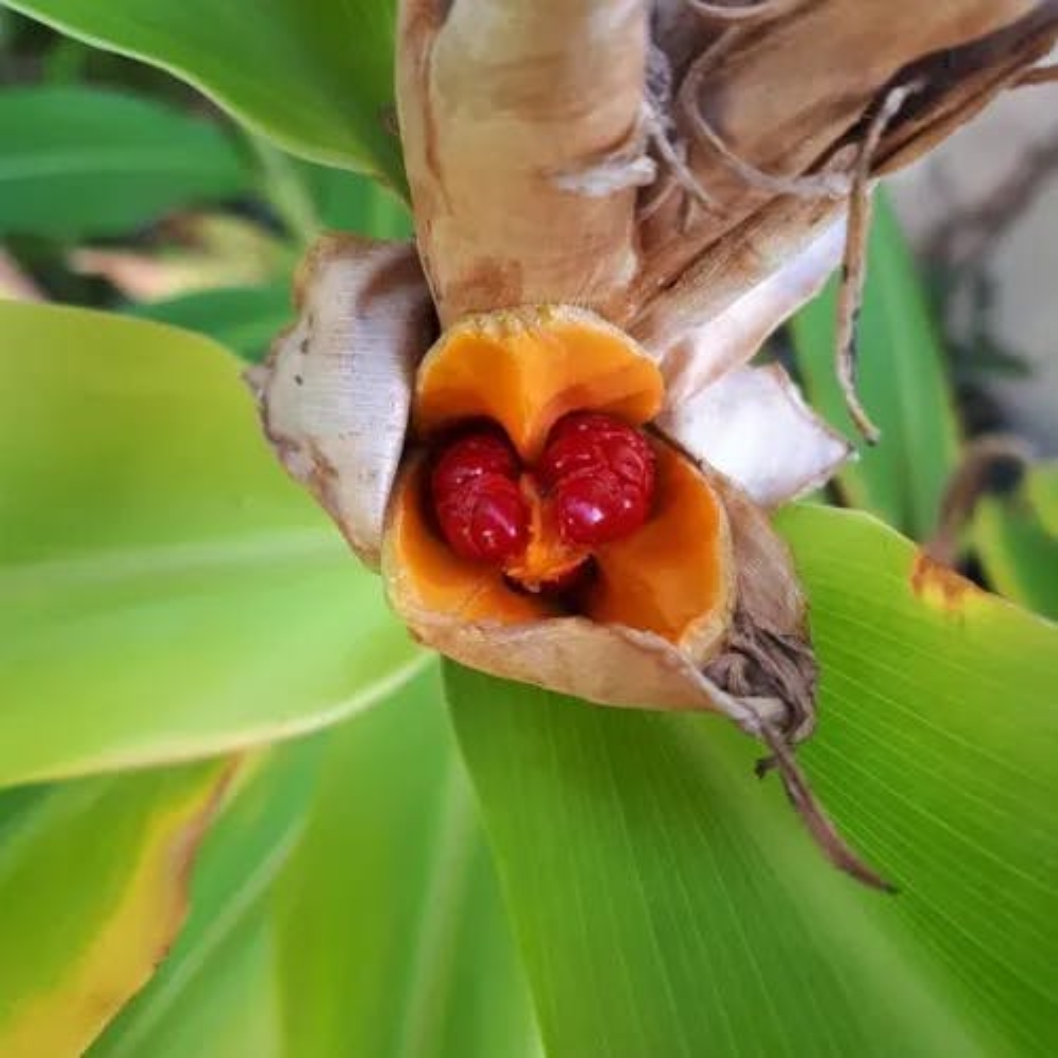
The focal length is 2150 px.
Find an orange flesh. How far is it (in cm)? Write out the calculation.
Pixel: (625, 568)
Opposite edges: (396, 568), (726, 559)
Size in the image = sqrt((726 - 396)^2 + (568 - 559)^2) = 330 px
Actual size: about 2.6 cm
Depth = focal length * actual size / size in the image = 2150 * 2.6 / 330 = 16.9 cm
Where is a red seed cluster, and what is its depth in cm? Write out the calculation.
Pixel: (566, 481)
Opposite edges: (434, 506), (652, 468)
Size in the image = sqrt((652 - 434)^2 + (506 - 468)^2) = 221 px
Actual size: about 1.7 cm
Depth = focal length * actual size / size in the image = 2150 * 1.7 / 221 = 16.5 cm
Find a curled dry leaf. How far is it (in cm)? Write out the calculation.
Pixel: (345, 379)
Opposite edges: (354, 549), (358, 240)
Size in the image = sqrt((358 - 354)^2 + (549 - 240)^2) = 309 px
Actual size: about 2.3 cm
Depth = focal length * actual size / size in the image = 2150 * 2.3 / 309 = 16.0 cm
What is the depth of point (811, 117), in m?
0.138
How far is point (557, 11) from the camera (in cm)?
13.0
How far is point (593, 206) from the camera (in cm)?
14.5
